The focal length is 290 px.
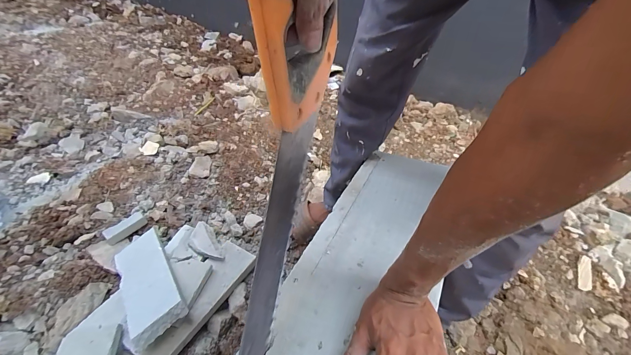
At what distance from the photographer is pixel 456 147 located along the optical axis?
1075 mm

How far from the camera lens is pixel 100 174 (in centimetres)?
90.4

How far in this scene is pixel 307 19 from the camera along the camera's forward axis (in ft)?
0.738

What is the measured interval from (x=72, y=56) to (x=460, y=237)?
1768 millimetres

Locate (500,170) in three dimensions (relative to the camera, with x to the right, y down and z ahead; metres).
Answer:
(0.129, -0.005, 0.203)

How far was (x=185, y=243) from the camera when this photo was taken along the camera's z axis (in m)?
0.729

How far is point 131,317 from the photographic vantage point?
54.7cm

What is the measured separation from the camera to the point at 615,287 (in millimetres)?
740

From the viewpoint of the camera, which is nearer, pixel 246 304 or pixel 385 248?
pixel 385 248

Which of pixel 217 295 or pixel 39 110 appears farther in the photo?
pixel 39 110

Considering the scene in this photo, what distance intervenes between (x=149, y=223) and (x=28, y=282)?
26.4 cm

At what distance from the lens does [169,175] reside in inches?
36.34

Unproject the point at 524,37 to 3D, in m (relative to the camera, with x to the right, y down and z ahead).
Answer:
(0.737, -0.493, 1.030)

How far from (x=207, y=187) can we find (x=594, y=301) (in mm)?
1077

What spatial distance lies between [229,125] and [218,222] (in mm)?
454

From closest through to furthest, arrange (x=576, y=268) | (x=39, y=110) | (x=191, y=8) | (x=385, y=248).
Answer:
(x=385, y=248) < (x=576, y=268) < (x=39, y=110) < (x=191, y=8)

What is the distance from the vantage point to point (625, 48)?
0.402 ft

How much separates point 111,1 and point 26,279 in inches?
77.01

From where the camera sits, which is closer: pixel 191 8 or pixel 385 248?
pixel 385 248

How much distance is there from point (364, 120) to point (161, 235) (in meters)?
0.604

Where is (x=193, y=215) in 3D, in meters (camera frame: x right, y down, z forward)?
(-0.355, 0.111, 0.849)

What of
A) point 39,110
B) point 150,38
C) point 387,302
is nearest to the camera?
point 387,302

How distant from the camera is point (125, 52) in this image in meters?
1.393
